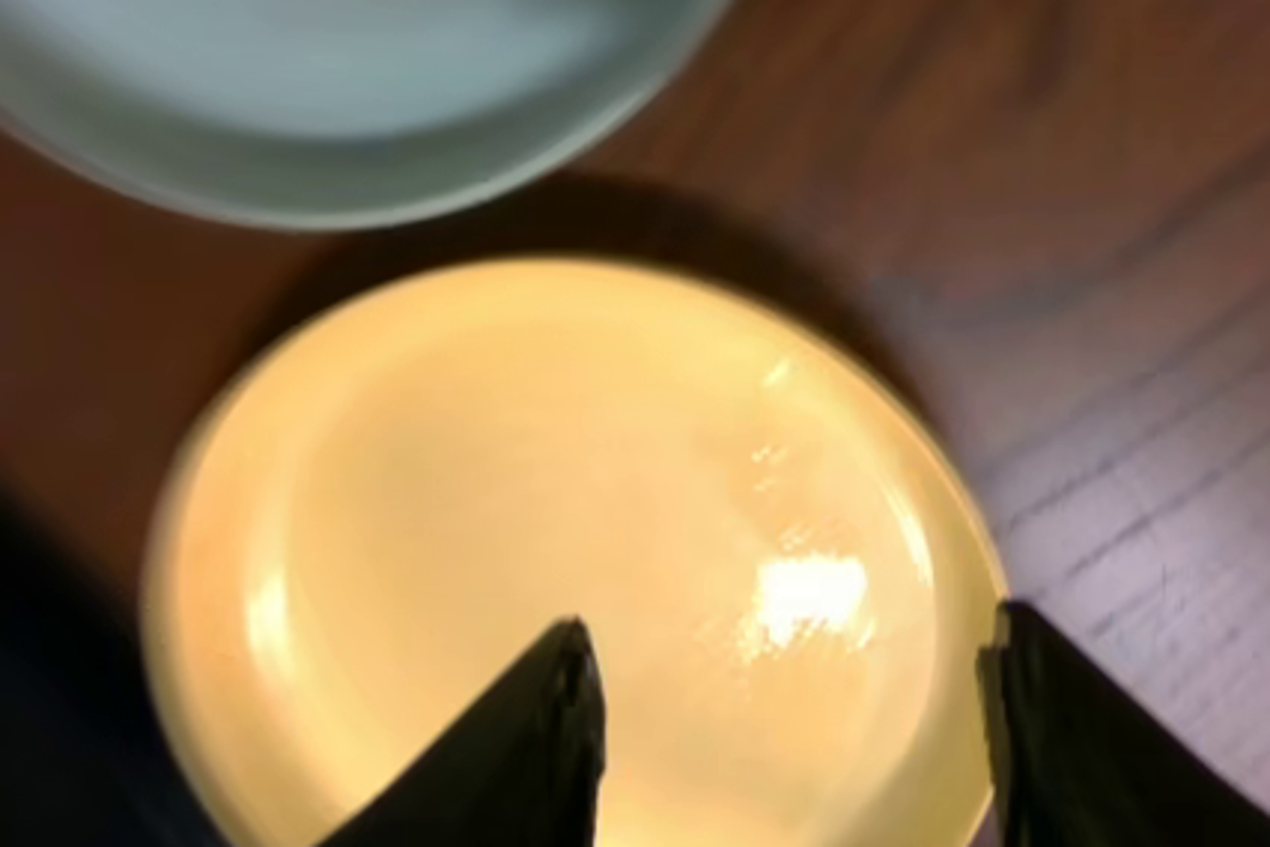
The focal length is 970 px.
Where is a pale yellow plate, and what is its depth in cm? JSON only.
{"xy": [553, 439], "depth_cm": 20.9}
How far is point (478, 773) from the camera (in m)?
0.07
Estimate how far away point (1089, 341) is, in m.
0.20
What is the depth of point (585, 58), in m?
0.19
